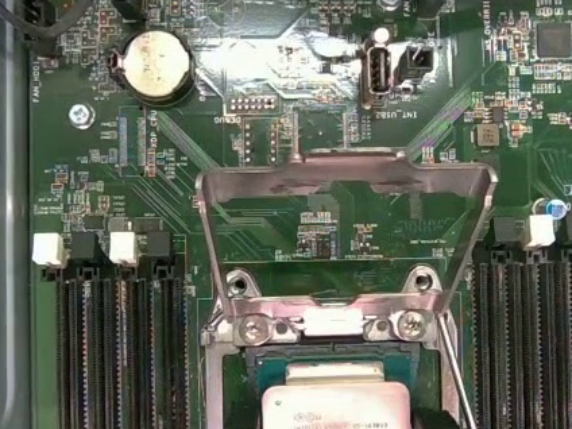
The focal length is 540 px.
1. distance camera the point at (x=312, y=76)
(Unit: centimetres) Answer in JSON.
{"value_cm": 16.6}
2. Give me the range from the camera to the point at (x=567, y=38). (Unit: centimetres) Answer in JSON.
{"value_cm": 16.6}
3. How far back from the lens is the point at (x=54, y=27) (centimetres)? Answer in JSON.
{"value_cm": 15.2}
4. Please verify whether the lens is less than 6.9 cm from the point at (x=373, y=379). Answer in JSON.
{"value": false}
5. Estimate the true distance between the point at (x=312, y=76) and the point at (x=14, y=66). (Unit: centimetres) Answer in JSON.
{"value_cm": 8.9}
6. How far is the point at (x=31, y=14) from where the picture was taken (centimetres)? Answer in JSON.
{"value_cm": 15.9}
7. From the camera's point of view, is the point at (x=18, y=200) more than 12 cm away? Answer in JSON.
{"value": true}
